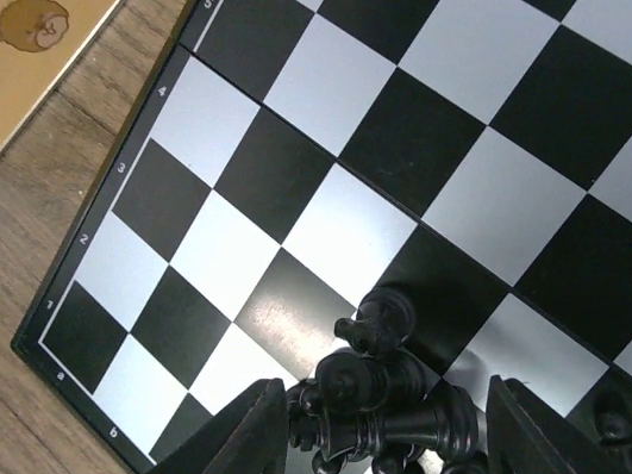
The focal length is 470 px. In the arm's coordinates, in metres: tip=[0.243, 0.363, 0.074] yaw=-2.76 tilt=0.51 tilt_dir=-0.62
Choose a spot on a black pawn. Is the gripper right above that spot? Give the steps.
Black pawn: pixel (385, 324)
Going straight down, the gripper lands at: (415, 370)
Gap right in the image ≈ -0.006 m
Gap up in the image ≈ 0.013 m
Image right, in the arm's axes = (cos(yaw), sin(yaw)) = (cos(-2.76), sin(-2.76)) = (-0.928, -0.372)
Image up, in the arm's axes = (-sin(yaw), cos(yaw)) = (0.372, -0.928)
Move = gap right × image right + gap up × image up = -0.006 × (-0.928, -0.372) + 0.013 × (0.372, -0.928) = (0.010, -0.010) m
Target = tip + move = (0.243, 0.363) + (0.010, -0.010) = (0.253, 0.353) m
Length of the move = √(0.010² + (-0.010)²) = 0.014 m
Lined up (within 0.02 m)? 0.014 < 0.02, so yes
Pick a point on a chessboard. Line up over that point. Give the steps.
Chessboard: pixel (514, 137)
Going straight down, the gripper lands at: (415, 370)
Gap right in the image ≈ 0.024 m
Gap up in the image ≈ 0.062 m
Image right, in the arm's axes = (cos(yaw), sin(yaw)) = (cos(-2.76), sin(-2.76)) = (-0.928, -0.372)
Image up, in the arm's axes = (-sin(yaw), cos(yaw)) = (0.372, -0.928)
Move = gap right × image right + gap up × image up = 0.024 × (-0.928, -0.372) + 0.062 × (0.372, -0.928) = (0.001, -0.066) m
Target = tip + move = (0.243, 0.363) + (0.001, -0.066) = (0.244, 0.297) m
Length of the move = √(0.001² + (-0.066)²) = 0.066 m
Lined up to begin with (within 0.02 m)? 0.066 ≥ 0.02, so no
